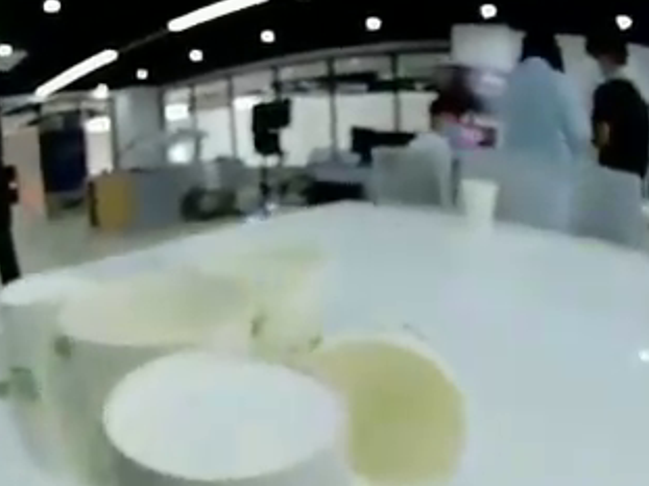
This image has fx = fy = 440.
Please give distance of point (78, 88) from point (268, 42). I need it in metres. It comes to 2.746 metres.
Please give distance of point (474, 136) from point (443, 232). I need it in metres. It comes to 2.587 metres.
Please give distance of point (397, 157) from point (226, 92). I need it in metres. It comes to 4.278 metres.
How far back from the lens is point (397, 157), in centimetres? 241.0 centimetres.
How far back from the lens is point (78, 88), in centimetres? It's roughly 536.1 centimetres from the lens.
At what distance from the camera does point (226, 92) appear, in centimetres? That's 595.7 centimetres.
